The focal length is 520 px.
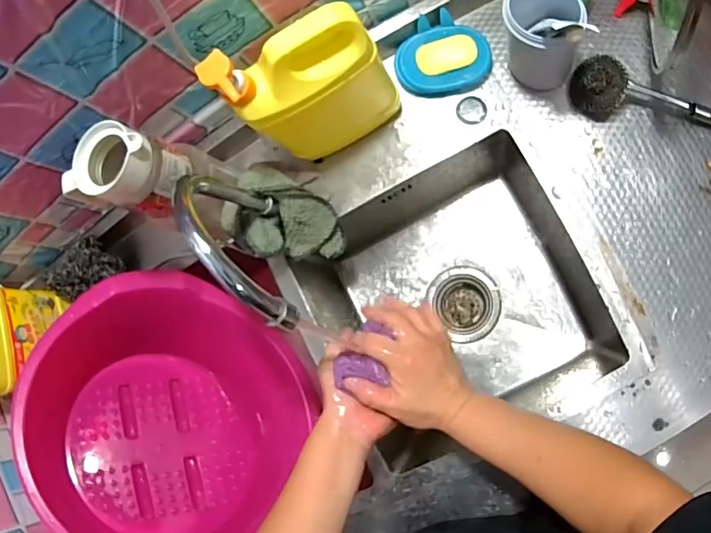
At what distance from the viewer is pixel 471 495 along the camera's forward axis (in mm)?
571

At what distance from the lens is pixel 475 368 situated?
748mm

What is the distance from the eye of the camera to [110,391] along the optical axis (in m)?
0.727

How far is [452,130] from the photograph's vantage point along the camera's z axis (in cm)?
60.7

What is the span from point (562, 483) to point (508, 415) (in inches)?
3.74

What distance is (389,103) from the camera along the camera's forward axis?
585 millimetres

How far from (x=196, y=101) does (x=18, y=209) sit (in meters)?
0.253

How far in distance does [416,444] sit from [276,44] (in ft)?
1.794

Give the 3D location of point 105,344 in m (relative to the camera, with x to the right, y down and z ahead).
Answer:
(-0.369, 0.112, 0.704)

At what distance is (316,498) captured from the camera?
437 mm

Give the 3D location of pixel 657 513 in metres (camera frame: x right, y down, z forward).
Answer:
(0.226, 0.180, 0.308)

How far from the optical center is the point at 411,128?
0.624 m

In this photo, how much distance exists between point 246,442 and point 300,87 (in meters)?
0.555

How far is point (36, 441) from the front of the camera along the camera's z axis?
0.529 meters

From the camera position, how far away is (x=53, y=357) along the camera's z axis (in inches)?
22.63

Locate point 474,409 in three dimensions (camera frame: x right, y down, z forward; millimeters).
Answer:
(115, 136, 481)

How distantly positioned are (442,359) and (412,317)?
5.6 centimetres
